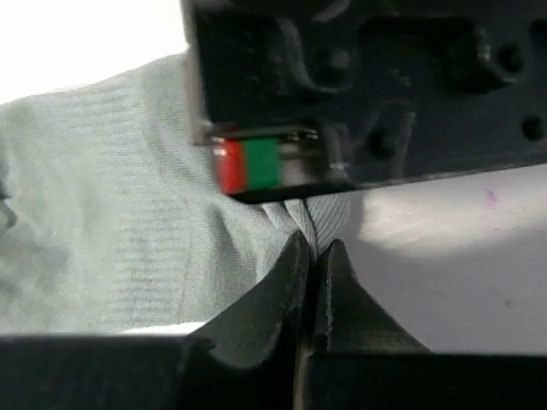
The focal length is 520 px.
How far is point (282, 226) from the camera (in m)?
0.15
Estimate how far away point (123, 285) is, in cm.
16.5
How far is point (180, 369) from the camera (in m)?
0.04
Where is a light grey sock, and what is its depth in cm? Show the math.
Pixel: (72, 210)
Edge pixels: (90, 87), (158, 323)
Size in the image = √((158 - 90)² + (323 - 87)²) = 246 px
True size ≈ 7.7 cm
Distance = focal length × true size / size in the image = 520 × 7.7 / 246 = 16.3 cm
